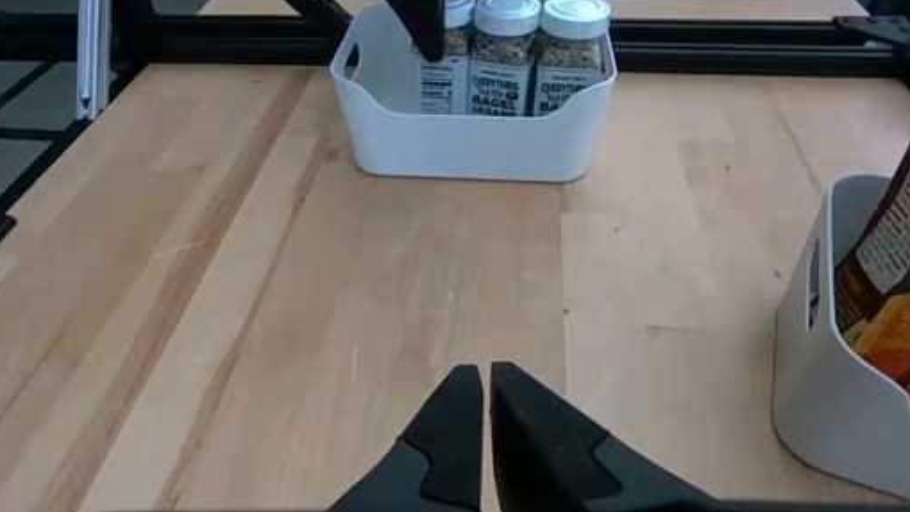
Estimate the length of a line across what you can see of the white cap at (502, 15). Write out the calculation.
Real size ≈ 4.2 cm
Edges: (476, 15), (539, 15)
Apparent size = 539 - 476 = 63 px
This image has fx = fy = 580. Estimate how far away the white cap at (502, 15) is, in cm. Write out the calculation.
Distance from the camera = focal length · real size / apparent size = 580 · 4.2 / 63 = 38.7 cm
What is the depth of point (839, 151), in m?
0.443
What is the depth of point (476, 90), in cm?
42.1
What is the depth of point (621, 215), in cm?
40.4
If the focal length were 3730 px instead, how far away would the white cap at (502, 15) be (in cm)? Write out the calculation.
Distance from the camera = focal length · real size / apparent size = 3730 · 4.2 / 63 = 248.7 cm
